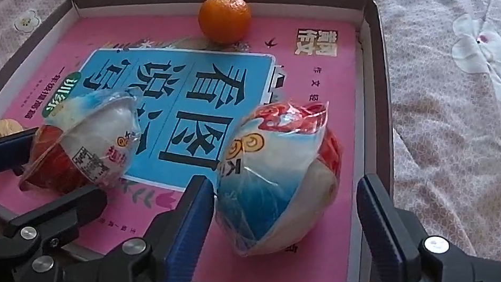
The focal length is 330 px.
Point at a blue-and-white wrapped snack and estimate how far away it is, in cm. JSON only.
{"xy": [281, 178], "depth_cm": 11.0}
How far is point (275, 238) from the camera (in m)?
0.111
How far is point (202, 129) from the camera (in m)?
0.193
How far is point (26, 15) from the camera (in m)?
0.295
